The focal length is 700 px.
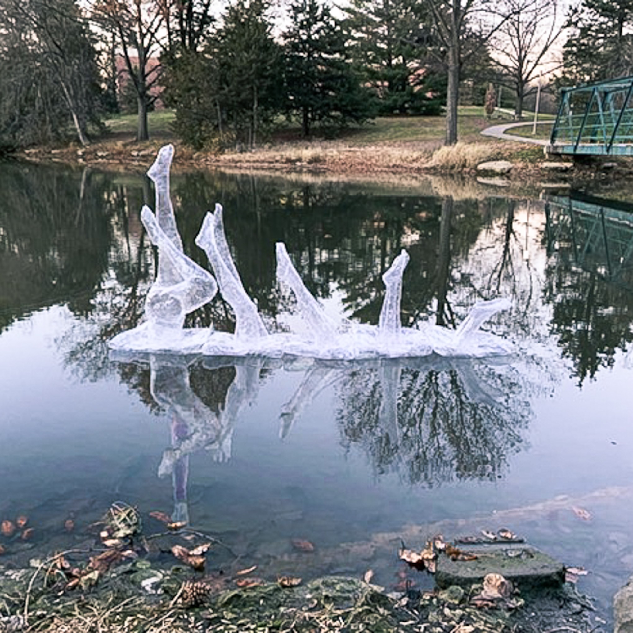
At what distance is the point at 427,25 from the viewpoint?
29266 millimetres

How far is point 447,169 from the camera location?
25.5 meters

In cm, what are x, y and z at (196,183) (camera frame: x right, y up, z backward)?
(-388, 431, -2261)

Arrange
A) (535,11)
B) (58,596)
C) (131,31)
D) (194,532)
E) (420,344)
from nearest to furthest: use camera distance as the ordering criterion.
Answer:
(58,596) < (194,532) < (420,344) < (535,11) < (131,31)

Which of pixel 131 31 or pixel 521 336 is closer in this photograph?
pixel 521 336

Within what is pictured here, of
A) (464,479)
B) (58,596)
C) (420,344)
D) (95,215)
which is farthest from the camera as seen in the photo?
(95,215)

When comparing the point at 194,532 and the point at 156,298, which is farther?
the point at 156,298

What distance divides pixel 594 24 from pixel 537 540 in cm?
3801

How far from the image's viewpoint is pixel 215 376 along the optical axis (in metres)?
6.32

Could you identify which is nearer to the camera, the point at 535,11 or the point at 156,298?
the point at 156,298

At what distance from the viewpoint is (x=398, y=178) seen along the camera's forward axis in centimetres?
2422

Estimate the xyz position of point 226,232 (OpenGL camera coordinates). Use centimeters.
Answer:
(-176, 163, -1359)

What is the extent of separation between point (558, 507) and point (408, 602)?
4.64 feet

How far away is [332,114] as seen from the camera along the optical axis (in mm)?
35188

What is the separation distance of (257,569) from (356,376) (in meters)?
2.99

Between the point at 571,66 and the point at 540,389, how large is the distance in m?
36.3

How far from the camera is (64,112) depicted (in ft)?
122

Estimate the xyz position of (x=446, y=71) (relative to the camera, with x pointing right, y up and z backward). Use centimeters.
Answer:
(670, 1265, -3616)

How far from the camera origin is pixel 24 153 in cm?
3772

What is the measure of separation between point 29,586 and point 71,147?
122 feet

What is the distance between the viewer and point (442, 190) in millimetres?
20328

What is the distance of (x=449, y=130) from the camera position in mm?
27109

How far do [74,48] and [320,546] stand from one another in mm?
38825
